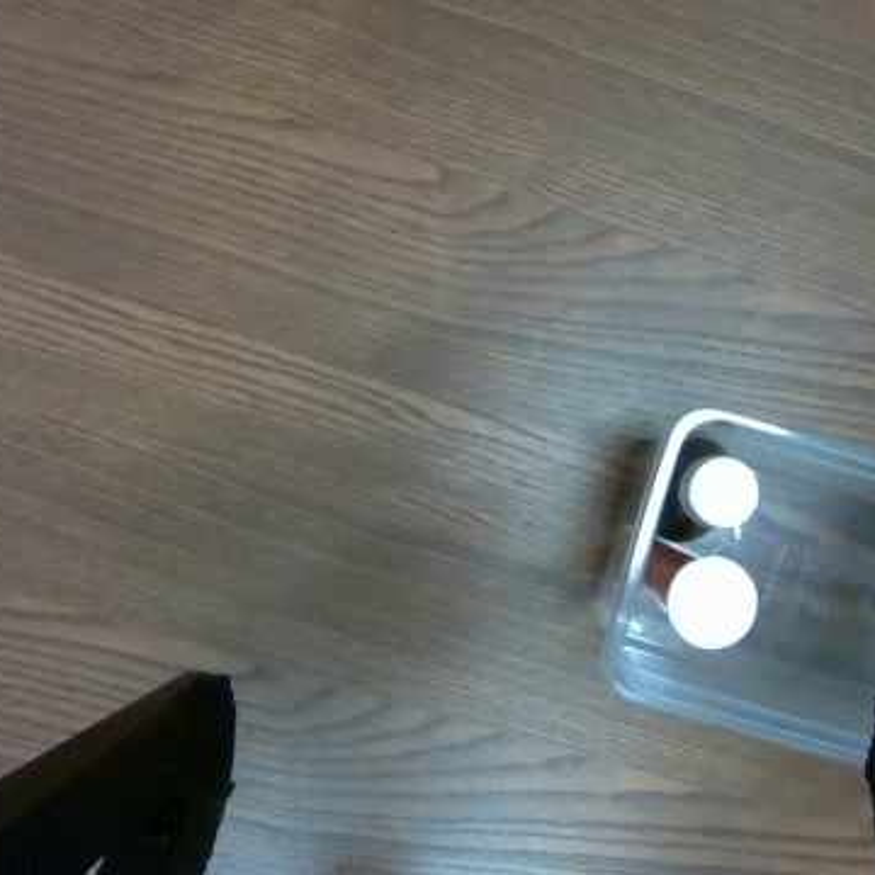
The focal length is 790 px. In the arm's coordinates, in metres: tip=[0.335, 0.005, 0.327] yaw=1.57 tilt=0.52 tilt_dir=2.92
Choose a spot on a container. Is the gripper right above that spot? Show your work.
Container: pixel (856, 545)
Spot straight below the gripper: (471, 532)
Offset right in the image ≈ 0.219 m
Offset up in the image ≈ -0.007 m
Image right, in the arm's axes = (cos(yaw), sin(yaw)) = (cos(1.57), sin(1.57)) = (0.001, 1.000)
Image up, in the arm's axes = (-sin(yaw), cos(yaw)) = (-1.000, 0.001)
Move = offset right * image right + offset up * image up = 0.219 * (0.001, 1.000) + (-0.007) * (-1.000, 0.001) = (0.007, 0.219) m
Goal = tip + move = (0.335, 0.005) + (0.007, 0.219) = (0.342, 0.224) m
Length of the move = sqrt(0.007^2 + 0.219^2) = 0.219 m
Lined up (within 0.02 m)? 0.219 >= 0.02, so no
